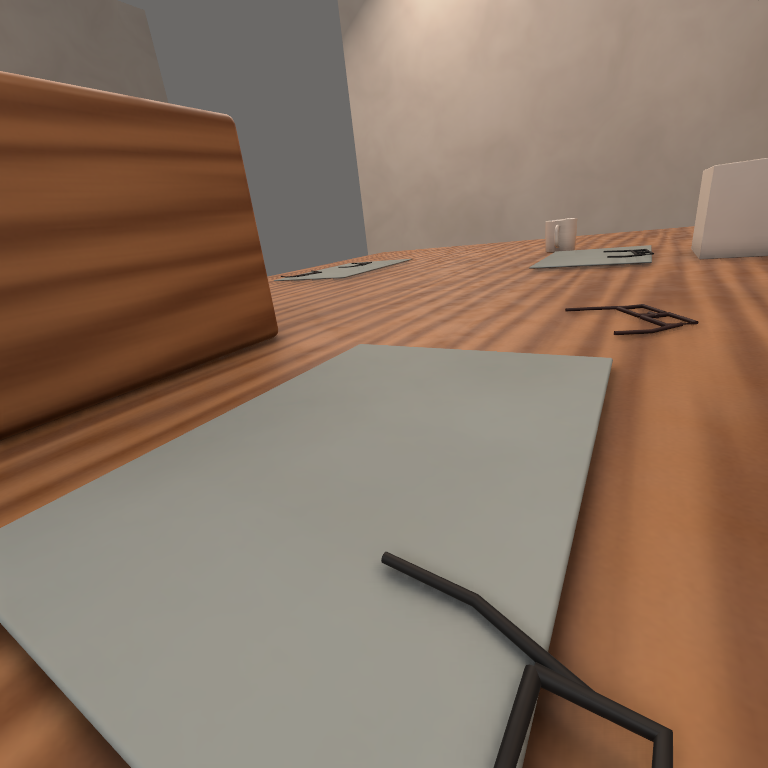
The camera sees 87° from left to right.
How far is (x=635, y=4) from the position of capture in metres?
1.98

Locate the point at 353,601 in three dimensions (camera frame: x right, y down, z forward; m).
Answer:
(-0.011, 0.078, 0.145)

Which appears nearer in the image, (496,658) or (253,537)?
(496,658)

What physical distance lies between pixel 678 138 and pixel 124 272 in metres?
2.69

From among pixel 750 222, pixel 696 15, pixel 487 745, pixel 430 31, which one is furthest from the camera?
pixel 430 31

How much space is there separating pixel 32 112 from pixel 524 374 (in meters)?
0.46

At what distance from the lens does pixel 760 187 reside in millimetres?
735

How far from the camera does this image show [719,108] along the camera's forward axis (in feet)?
6.43

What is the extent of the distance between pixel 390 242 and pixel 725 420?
3078mm

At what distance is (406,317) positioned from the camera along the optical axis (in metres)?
0.62

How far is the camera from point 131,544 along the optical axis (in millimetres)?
187

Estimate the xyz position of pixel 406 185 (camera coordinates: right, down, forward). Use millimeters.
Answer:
(161, -1417, 2884)

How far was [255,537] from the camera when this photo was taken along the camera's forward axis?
0.597 ft

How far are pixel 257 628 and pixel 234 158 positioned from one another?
1.725ft

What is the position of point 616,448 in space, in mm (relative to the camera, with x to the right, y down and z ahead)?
(132, 37, 229)

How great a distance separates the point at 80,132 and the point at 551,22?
2.74 meters

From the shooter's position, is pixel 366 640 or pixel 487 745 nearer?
pixel 487 745

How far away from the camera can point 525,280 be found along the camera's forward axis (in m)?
0.82

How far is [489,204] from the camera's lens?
264.8cm

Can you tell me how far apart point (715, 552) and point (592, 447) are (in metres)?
0.07

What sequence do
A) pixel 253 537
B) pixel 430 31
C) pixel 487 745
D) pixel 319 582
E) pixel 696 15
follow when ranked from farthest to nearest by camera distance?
pixel 430 31 → pixel 696 15 → pixel 253 537 → pixel 319 582 → pixel 487 745

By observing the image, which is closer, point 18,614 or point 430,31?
point 18,614

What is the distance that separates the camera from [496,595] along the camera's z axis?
0.14m
